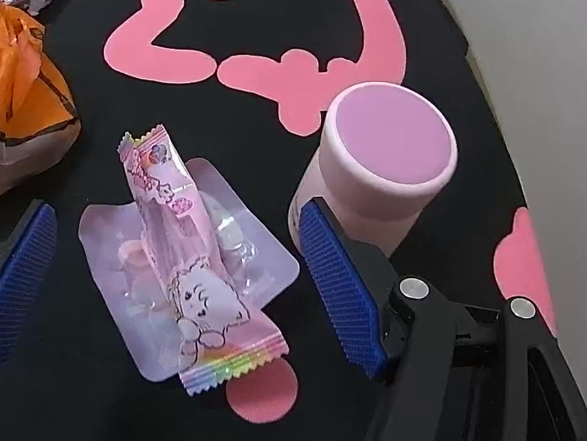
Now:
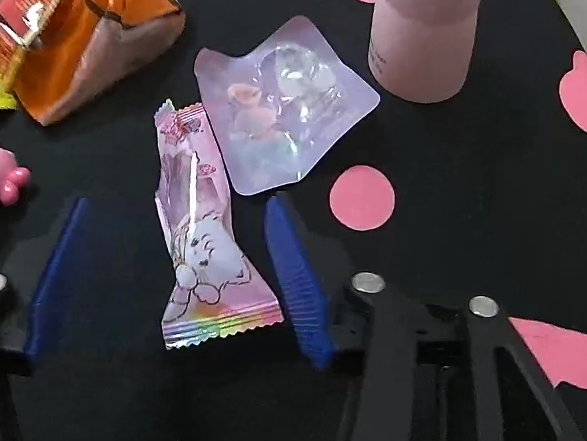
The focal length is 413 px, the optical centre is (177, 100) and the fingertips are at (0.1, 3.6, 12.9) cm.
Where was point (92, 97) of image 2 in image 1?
out of view
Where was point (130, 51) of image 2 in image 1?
[12, 171]
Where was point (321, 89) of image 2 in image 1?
[227, 246]
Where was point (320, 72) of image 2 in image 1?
[227, 225]
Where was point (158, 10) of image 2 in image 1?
[49, 119]
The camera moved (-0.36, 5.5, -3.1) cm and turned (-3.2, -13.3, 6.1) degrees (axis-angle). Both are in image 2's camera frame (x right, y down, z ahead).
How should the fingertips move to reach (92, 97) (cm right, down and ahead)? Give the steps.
Match in image 1: out of view, so can't triangulate
Estimated depth ≈ 23.3 cm
Right of the camera = (x - centre x) · depth / focal length = (92 - 177) · 23.3 / 413 = -4.8 cm
Down from the camera = (y - centre y) · depth / focal length = (97 - 100) · 23.3 / 413 = -0.2 cm
Offset = (right, down, depth) - fingertips = (-4.8, -0.2, 23.3) - (0.1, 3.6, 12.9) = (-4.9, -3.8, 10.4) cm
Between the fingers? no
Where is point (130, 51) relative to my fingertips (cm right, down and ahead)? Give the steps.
Match in image 1: (12, 171)
Lens distortion: large, but it has little effect on this depth
Without the rotation = (12, 171) rotated by (3.2, 13.3, -6.1) degrees = (123, 155)
Parallax in y = 155 - 51 = 104 px
Pixels from centre = 155 - 100 = 55 px
Depth = (focal length · move down - pixels from centre · move ahead) / parallax = (413 · 5.5 - 55 · (-3.1)) / 104 = (2271.5 - (-170.5)) / 104 = 2442 / 104 = 23.5 cm
Right of the camera = (x - centre x) · depth / focal length = (130 - 177) · 23.5 / 413 = -2.7 cm
Down from the camera = (y - centre y) · depth / focal length = (51 - 100) · 23.5 / 413 = -2.8 cm
Offset = (right, down, depth) - fingertips = (-2.7, -2.8, 23.5) - (0.1, 3.6, 12.9) = (-2.8, -6.4, 10.6) cm
Between the fingers? no
